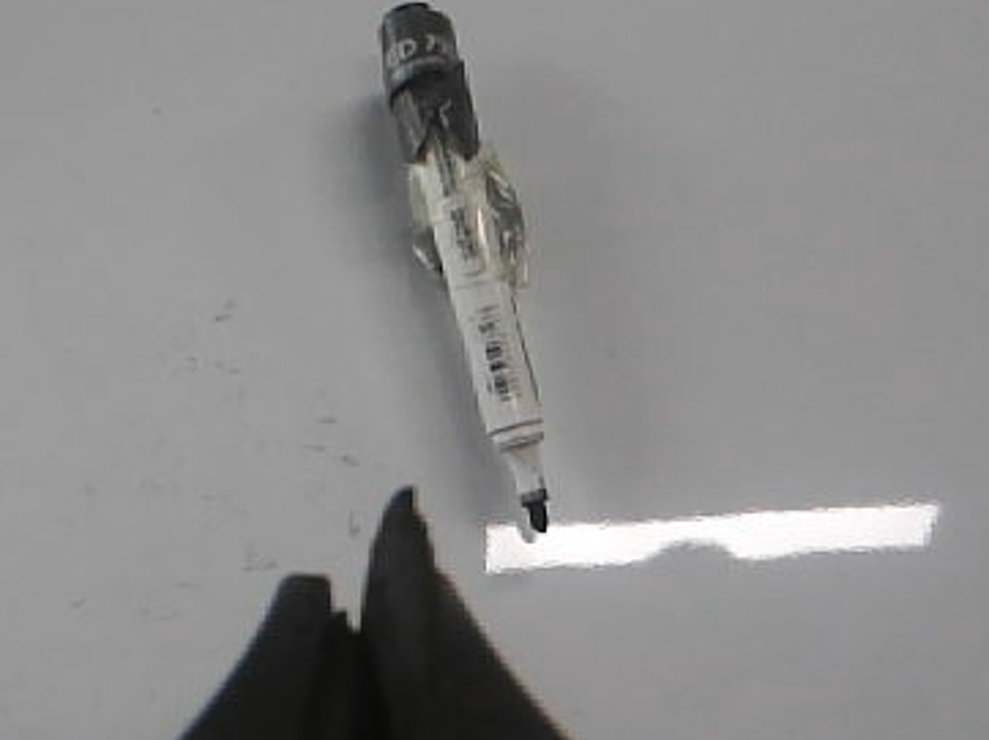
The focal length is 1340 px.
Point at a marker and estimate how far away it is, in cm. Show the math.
Pixel: (468, 225)
Endpoints: (426, 6), (522, 507)
Size in the image = √((522 − 426)² + (507 − 6)²) = 510 px
Actual size ≈ 12.2 cm
Depth = focal length × actual size / size in the image = 1340 × 12.2 / 510 = 32.1 cm
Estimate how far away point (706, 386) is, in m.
0.345
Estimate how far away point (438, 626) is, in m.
0.108
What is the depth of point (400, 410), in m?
0.346
